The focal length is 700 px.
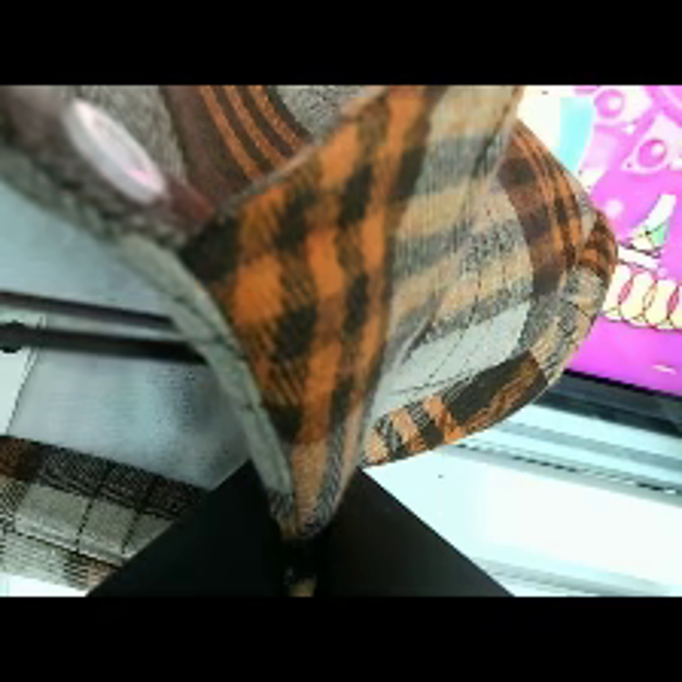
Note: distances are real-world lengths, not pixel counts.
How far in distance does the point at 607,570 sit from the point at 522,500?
84 mm

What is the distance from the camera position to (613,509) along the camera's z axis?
1.503 feet

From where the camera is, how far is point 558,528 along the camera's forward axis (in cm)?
46.5

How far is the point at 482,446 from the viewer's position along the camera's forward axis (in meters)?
0.44

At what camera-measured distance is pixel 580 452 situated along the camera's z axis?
1.454 feet

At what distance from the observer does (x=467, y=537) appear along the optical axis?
0.47 m

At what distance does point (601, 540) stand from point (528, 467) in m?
0.08

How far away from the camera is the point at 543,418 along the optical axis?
0.43m

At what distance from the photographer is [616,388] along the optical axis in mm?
425

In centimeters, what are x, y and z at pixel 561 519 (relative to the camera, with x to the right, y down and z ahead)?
(17.6, 9.3, 46.2)

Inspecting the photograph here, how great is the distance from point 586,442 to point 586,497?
0.04m

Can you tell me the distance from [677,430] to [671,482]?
0.04 metres

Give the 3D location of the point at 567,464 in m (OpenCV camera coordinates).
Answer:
(0.174, 0.055, 0.447)

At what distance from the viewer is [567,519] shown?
462 millimetres

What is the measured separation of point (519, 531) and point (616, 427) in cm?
9.3

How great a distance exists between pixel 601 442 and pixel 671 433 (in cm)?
4.2

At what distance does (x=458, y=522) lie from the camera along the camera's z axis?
0.47m

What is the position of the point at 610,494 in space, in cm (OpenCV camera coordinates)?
(20.4, 7.5, 45.4)
